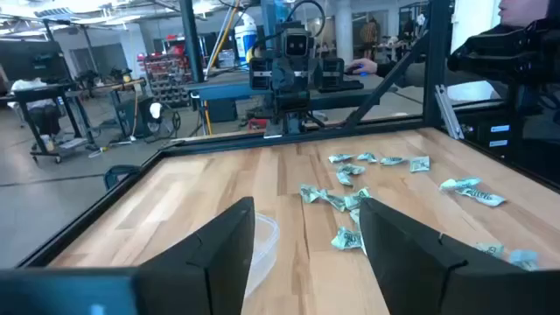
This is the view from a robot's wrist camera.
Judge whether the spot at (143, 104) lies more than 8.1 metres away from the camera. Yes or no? no
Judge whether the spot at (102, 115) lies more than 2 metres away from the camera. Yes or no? yes
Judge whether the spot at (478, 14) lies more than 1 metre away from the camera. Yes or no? yes
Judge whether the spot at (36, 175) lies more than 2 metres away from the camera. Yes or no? yes
